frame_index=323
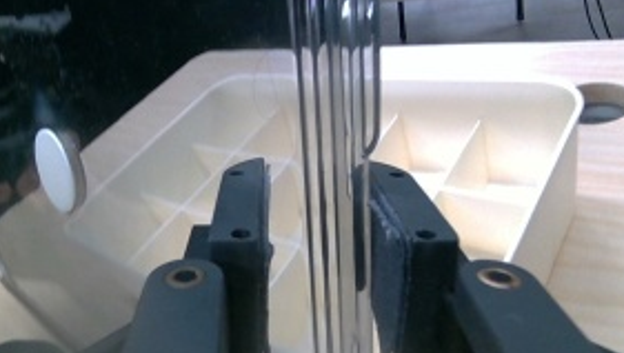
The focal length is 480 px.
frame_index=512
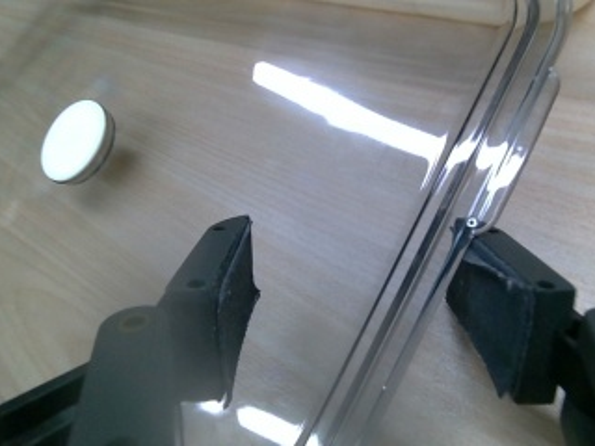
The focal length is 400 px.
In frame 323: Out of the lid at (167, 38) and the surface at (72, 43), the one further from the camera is the surface at (72, 43).
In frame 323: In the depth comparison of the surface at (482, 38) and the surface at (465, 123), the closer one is the surface at (465, 123).
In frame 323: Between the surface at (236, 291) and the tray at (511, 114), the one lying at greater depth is the tray at (511, 114).
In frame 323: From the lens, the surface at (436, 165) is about 34.6cm away.
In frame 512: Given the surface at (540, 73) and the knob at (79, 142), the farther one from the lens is the knob at (79, 142).
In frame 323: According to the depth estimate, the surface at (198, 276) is 7.0cm from the camera.
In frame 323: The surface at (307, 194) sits 8.2cm from the camera.
